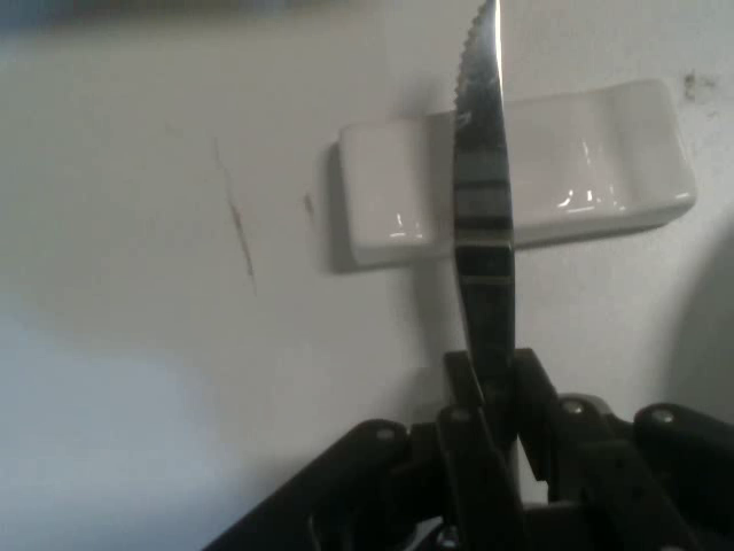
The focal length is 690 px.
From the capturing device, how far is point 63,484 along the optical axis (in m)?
0.21

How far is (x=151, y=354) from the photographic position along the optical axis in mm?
221

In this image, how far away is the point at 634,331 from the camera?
0.717 ft

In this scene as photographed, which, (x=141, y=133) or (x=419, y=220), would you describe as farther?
(x=141, y=133)

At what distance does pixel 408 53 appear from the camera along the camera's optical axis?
0.23m

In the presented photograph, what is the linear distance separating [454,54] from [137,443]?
6.39 inches

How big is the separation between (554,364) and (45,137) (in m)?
0.18

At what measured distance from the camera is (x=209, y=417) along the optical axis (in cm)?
21.7

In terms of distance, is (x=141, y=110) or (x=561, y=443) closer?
(x=561, y=443)

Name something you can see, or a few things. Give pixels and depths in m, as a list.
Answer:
- serrated knife [482,207]: 0.177 m

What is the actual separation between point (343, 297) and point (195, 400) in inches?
2.21

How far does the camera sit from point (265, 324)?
0.726ft

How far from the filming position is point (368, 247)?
206mm

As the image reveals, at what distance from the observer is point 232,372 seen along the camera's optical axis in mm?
219

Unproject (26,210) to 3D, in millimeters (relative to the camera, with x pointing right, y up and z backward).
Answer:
(-111, 21, -229)

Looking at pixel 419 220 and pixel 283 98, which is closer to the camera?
pixel 419 220

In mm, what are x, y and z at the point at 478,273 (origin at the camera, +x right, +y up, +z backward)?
(28, 0, -175)

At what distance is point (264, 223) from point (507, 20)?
0.11 metres
